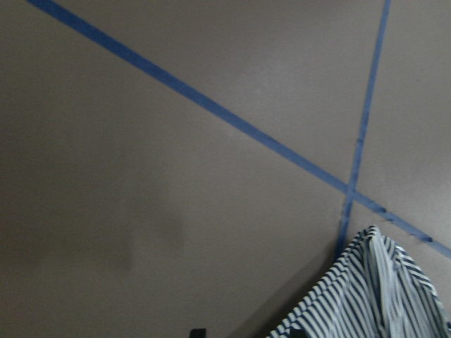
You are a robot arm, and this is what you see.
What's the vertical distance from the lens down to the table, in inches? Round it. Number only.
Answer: 9
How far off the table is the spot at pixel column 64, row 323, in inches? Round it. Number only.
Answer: 0
